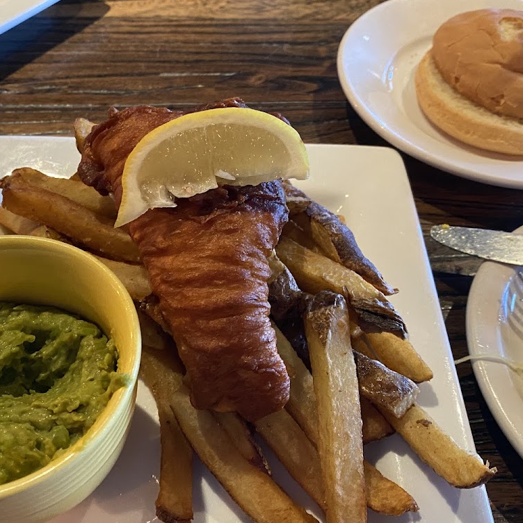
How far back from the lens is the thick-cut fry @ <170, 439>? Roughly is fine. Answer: 29 cm
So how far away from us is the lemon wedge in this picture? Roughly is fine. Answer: 28 cm
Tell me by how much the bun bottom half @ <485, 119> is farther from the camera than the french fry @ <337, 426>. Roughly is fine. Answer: 18 cm
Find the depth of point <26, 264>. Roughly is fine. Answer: 28 cm
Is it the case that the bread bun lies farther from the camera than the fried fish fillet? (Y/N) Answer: Y
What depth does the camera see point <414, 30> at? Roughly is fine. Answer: 54 cm
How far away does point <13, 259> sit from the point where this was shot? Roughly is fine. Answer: 28 cm
